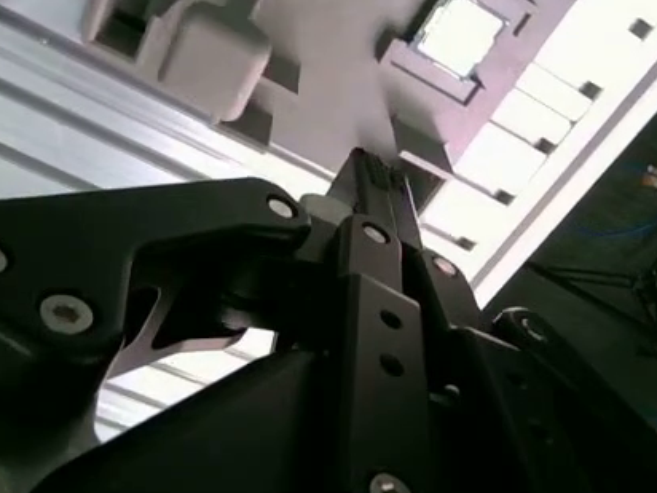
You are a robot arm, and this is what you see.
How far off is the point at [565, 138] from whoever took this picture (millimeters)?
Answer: 374 millimeters
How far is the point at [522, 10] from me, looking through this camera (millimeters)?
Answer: 314 millimeters
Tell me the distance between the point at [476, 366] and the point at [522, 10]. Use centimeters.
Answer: 26.9 centimeters
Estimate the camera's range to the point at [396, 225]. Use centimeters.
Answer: 14.0 centimeters
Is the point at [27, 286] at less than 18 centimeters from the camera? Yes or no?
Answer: yes
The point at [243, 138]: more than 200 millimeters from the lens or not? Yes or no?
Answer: yes
